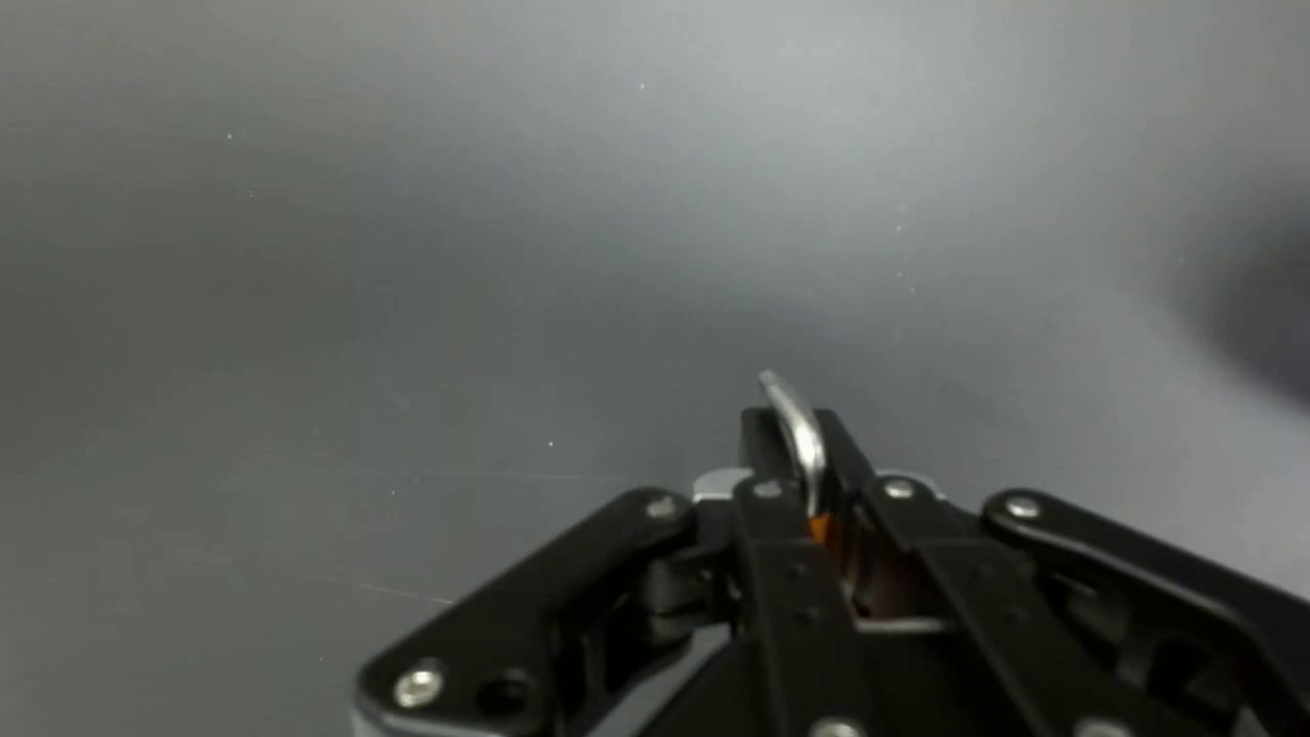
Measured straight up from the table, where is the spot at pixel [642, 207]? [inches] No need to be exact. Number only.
0
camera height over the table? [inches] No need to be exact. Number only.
10
